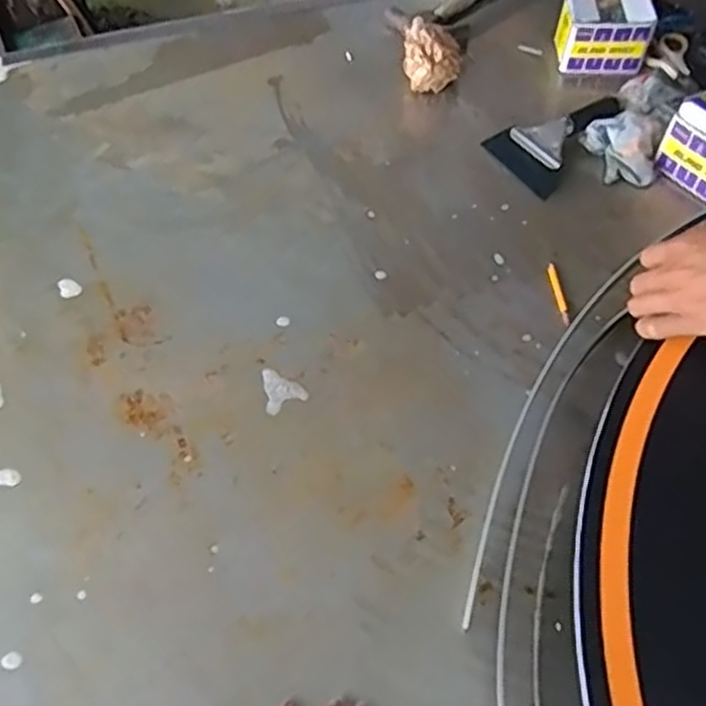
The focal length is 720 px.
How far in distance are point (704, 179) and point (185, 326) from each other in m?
0.648

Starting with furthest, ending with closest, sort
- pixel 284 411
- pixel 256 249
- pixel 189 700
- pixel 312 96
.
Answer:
pixel 312 96, pixel 256 249, pixel 284 411, pixel 189 700

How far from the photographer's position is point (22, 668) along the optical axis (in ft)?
1.999

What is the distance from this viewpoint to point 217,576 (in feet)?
2.114

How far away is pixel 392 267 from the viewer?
851 millimetres

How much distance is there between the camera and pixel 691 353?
588mm

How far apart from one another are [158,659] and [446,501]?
0.290 metres

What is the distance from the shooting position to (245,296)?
2.731ft

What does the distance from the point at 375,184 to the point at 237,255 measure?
204mm

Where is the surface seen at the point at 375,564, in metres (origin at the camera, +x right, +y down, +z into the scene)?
(0.021, 0.191, 0.653)

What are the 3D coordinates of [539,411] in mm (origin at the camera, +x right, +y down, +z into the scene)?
(184, 57, 712)

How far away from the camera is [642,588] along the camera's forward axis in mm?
515

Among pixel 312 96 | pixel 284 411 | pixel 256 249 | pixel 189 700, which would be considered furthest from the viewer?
pixel 312 96

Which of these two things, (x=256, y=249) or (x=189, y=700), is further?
(x=256, y=249)

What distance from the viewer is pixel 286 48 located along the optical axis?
1.093 metres

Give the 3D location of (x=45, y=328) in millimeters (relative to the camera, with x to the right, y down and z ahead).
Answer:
(-344, -28, 808)

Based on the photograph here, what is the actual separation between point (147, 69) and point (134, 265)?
385mm

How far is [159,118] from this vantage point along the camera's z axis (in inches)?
39.93

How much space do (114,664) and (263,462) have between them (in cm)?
21.8

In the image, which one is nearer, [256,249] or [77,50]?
[256,249]

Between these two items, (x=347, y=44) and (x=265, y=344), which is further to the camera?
(x=347, y=44)

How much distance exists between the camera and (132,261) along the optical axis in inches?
33.97

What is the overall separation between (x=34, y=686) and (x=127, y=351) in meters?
0.336
